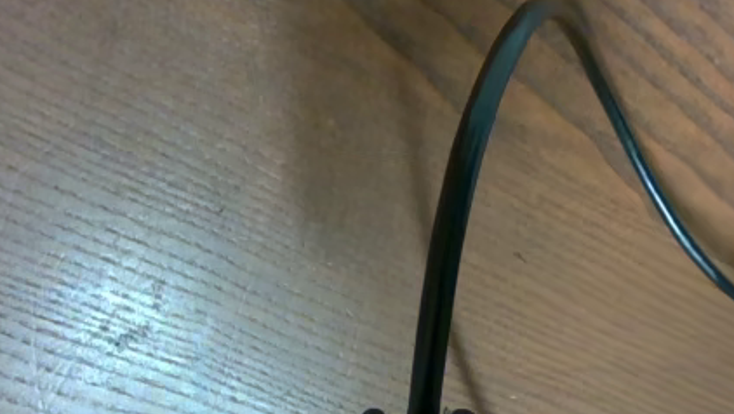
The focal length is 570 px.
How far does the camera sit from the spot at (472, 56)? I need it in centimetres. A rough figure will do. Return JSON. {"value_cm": 18}
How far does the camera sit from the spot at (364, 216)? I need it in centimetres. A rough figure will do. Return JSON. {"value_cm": 19}
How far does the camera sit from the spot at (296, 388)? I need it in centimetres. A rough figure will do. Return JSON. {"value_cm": 19}
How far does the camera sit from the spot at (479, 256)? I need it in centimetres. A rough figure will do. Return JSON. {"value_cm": 19}
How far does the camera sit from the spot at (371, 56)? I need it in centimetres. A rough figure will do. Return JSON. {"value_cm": 18}
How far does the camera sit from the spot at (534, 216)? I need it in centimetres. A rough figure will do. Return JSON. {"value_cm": 19}
